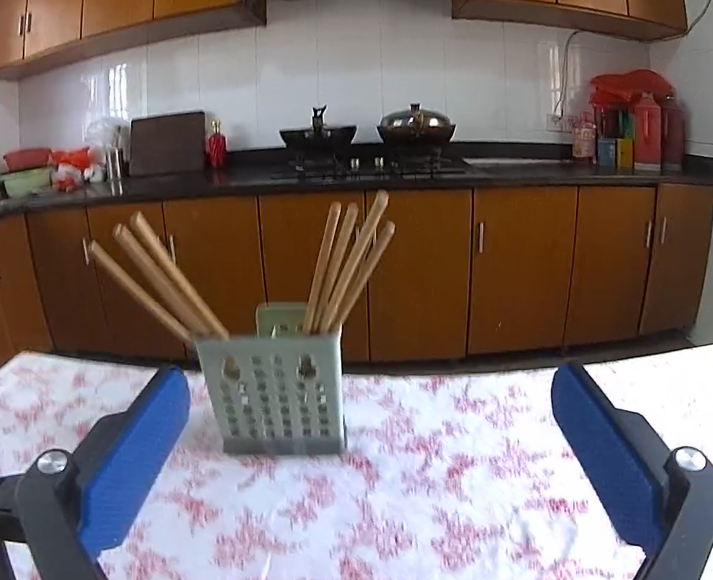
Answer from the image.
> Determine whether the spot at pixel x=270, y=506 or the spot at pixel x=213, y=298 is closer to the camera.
the spot at pixel x=270, y=506
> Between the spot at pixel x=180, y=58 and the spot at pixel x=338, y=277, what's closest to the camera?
the spot at pixel x=338, y=277
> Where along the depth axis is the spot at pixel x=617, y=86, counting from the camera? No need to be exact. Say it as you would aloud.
one hundred sixty-three centimetres
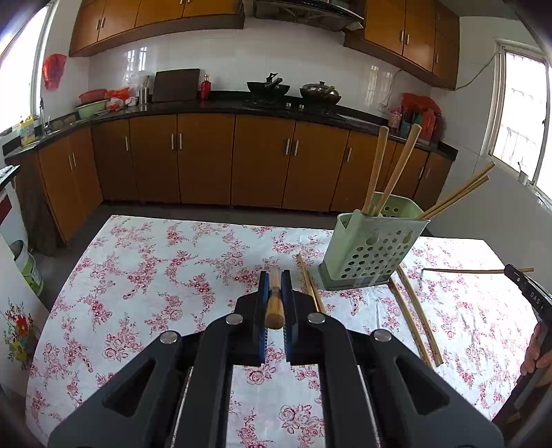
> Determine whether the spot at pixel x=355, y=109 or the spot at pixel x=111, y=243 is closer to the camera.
the spot at pixel x=111, y=243
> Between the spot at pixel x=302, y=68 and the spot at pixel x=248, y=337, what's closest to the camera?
the spot at pixel x=248, y=337
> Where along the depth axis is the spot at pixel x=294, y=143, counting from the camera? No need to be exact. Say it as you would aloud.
one hundred twenty-nine centimetres
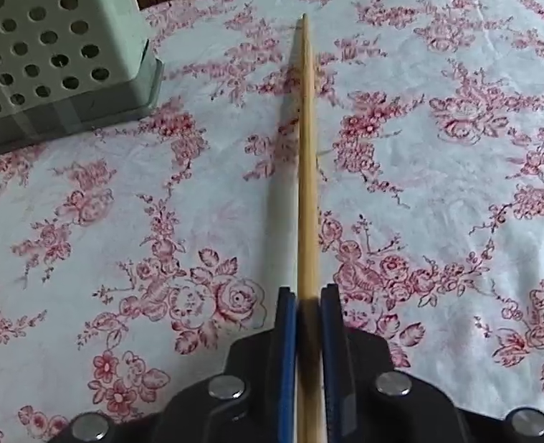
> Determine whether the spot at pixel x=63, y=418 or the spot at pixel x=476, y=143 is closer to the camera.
the spot at pixel x=63, y=418
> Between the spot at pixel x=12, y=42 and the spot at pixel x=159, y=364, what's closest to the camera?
the spot at pixel x=159, y=364
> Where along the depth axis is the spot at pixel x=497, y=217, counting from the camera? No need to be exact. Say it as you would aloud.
fifteen centimetres
